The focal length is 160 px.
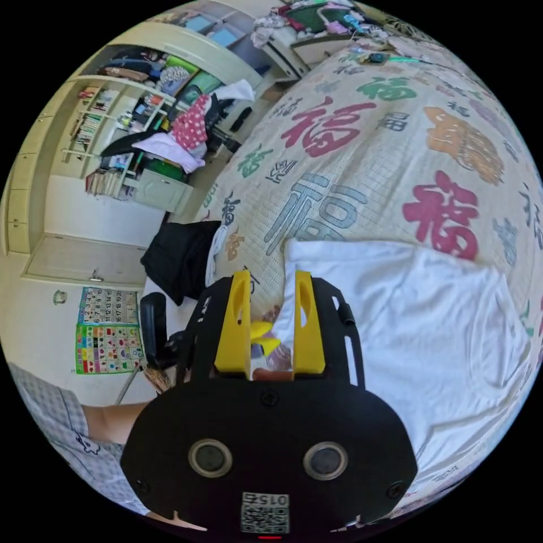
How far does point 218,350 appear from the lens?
0.065m

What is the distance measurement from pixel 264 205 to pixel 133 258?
264.6 cm

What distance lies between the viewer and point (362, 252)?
19.8 cm

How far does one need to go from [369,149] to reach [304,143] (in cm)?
14.7

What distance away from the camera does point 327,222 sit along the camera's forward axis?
232mm

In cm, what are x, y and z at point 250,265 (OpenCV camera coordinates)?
(-4.6, -2.1, 31.9)

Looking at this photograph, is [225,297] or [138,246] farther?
[138,246]

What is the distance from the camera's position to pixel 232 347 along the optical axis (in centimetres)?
6.6

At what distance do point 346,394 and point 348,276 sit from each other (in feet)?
0.613

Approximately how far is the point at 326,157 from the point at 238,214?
0.745ft

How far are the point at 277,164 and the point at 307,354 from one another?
0.378 metres

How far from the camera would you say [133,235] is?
73.69 inches

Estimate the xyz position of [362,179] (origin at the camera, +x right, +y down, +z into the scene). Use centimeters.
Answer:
(13.9, -14.9, 19.8)

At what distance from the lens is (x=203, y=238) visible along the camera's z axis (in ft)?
1.171

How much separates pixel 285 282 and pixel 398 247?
0.589 ft

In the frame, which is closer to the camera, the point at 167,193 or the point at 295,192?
the point at 295,192

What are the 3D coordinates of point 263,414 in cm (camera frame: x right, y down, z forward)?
(-0.3, 4.4, 4.0)

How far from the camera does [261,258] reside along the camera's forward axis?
304mm

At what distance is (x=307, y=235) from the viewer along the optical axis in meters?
0.251

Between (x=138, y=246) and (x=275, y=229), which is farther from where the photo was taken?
(x=138, y=246)

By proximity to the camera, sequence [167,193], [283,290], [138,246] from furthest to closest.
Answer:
1. [138,246]
2. [167,193]
3. [283,290]

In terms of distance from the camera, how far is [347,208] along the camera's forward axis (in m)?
0.214

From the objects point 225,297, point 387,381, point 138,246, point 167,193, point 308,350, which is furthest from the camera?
point 138,246
